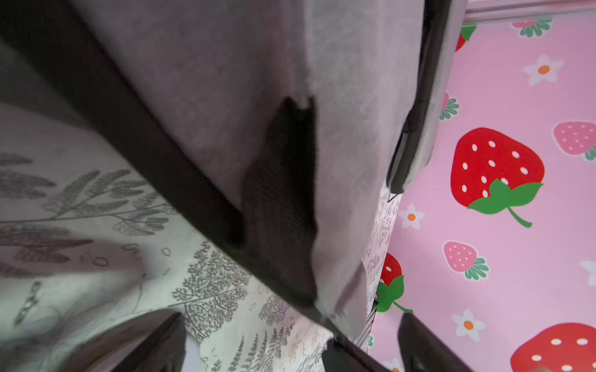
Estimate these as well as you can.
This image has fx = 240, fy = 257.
The spot at 92,336 nearer to the lens than the spot at 41,135? Answer: nope
How far apart are the spot at 41,135 and the spot at 283,350 in real space, point to point? Answer: Somewhere around 0.231 m.
Find the distance between the spot at 478,324 and the camera. Answer: Around 0.546 m.
Say whether the spot at 373,295 sits closer to the lens than the spot at 283,350 does. Answer: nope
So how far away from us is the spot at 446,275 in this picture? Answer: Close to 0.585 m.
dist the spot at 446,275 to the spot at 524,101? Answer: ~0.406 m
